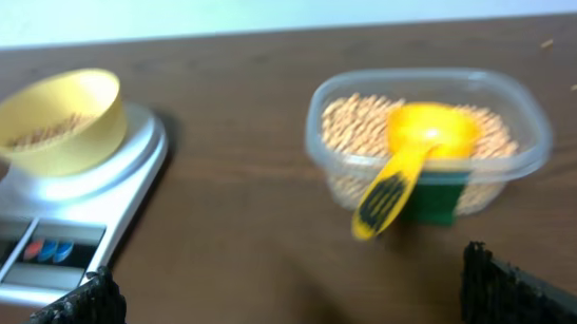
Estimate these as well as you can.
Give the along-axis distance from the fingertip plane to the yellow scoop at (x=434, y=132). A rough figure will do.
7 inches ahead.
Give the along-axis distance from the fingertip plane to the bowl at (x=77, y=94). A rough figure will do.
11 inches ahead.
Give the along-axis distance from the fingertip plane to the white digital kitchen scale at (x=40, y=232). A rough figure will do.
6 inches ahead.
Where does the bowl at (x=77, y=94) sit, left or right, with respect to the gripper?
Easy: left.
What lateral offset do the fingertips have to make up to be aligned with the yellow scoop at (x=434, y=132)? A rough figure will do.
Probably 4 inches right.
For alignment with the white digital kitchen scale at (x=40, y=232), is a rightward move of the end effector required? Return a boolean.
False
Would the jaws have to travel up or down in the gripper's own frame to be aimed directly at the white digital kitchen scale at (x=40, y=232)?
Shift down.
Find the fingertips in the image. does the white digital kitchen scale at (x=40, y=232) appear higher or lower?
The white digital kitchen scale at (x=40, y=232) is higher in the image.
